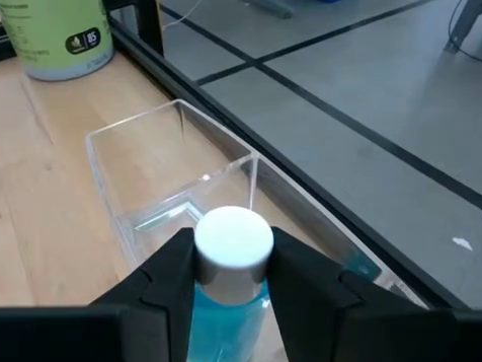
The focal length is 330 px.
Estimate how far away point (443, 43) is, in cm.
207.8
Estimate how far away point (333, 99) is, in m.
1.737
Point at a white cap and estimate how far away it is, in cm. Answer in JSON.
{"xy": [234, 237], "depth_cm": 9.2}
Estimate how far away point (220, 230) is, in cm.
9.4
